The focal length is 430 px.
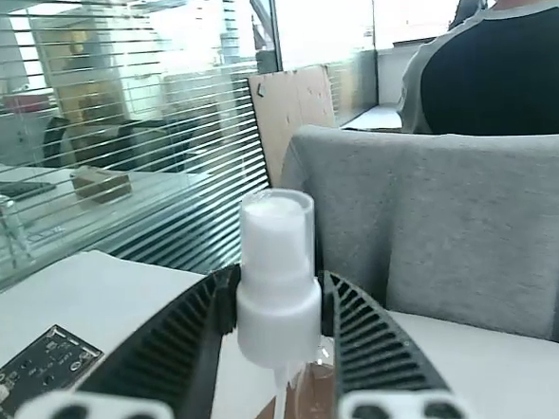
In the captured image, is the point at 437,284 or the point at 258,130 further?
the point at 258,130

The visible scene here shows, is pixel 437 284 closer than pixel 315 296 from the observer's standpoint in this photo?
No

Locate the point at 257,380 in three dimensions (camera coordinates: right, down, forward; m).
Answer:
(-0.021, 0.165, 0.413)

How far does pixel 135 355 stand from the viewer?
0.297 feet

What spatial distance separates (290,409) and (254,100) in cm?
90.2

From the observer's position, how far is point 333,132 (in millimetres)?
538

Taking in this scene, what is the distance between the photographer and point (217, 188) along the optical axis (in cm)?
111.1

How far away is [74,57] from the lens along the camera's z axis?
766 mm

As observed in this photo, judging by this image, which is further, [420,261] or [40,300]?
[40,300]

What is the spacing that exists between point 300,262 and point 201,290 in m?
0.03

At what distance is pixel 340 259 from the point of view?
1.861 ft

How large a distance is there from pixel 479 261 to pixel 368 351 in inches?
15.25

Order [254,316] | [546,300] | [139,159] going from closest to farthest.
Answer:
[254,316] → [546,300] → [139,159]

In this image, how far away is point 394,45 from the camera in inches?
73.11

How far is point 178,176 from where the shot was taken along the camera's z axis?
1.00 m

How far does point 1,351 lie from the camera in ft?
1.69

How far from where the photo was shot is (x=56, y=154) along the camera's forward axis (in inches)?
30.06

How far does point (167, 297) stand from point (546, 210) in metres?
0.45

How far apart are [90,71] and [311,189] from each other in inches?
19.94

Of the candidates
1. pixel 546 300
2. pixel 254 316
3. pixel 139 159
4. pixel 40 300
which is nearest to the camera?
pixel 254 316

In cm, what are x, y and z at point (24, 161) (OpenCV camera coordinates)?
(-42.6, -8.0, 71.9)

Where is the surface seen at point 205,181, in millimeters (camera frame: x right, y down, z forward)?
(-186, -70, 1073)

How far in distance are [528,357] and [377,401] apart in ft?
1.31
